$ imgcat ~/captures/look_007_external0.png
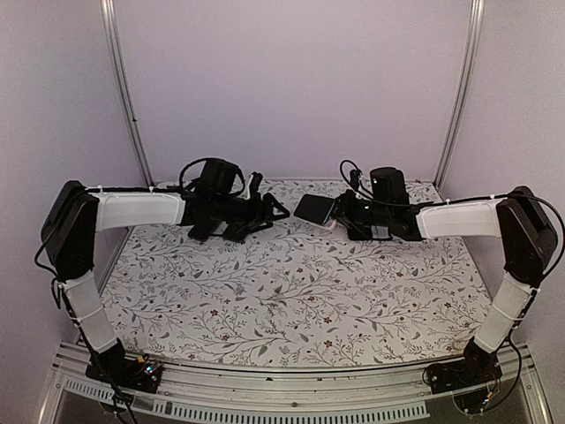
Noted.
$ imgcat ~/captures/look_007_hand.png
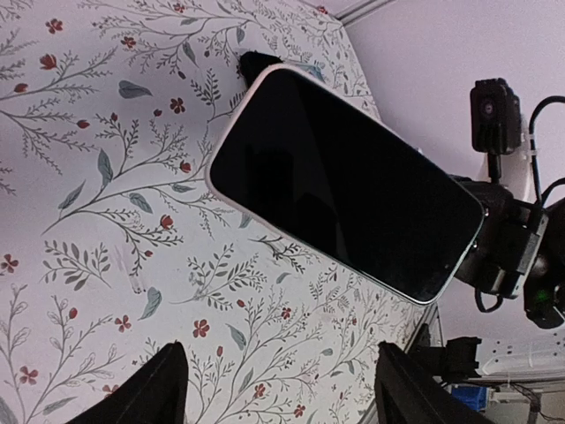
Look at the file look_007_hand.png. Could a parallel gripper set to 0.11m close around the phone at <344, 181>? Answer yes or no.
Yes

